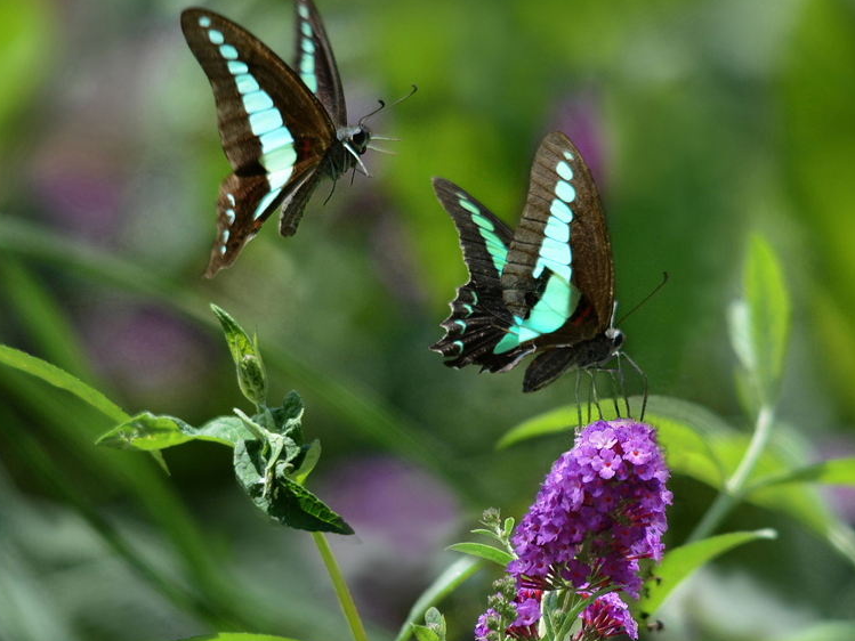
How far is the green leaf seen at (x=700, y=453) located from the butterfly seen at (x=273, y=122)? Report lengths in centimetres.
About 10.7 cm, straight-line.
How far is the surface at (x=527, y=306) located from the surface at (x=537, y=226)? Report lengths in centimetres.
About 1.5 cm, straight-line.
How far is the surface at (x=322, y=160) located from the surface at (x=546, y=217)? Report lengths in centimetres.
About 5.0 cm, straight-line.
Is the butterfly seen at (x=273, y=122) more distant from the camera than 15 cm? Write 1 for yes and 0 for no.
1
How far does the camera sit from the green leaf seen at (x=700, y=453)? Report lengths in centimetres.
The green leaf seen at (x=700, y=453) sits about 27.0 cm away.
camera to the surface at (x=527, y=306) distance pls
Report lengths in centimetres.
It's about 25.0 cm away.
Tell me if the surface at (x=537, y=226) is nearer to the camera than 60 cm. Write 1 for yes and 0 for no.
1
